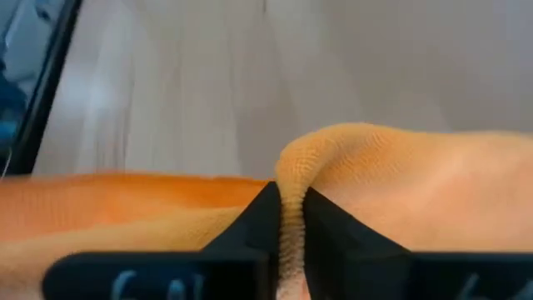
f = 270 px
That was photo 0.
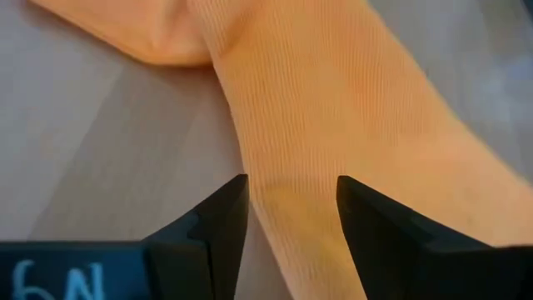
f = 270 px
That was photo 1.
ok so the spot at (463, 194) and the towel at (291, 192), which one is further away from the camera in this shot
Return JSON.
{"estimate": "spot at (463, 194)"}
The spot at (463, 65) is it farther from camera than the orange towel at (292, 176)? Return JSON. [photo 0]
{"estimate": true}
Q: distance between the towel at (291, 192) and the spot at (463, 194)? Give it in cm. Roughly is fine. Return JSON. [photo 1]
{"estimate_cm": 11}
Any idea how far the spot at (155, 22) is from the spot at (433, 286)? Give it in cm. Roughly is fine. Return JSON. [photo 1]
{"estimate_cm": 17}
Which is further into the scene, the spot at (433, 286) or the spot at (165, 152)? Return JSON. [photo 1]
{"estimate": "spot at (165, 152)"}
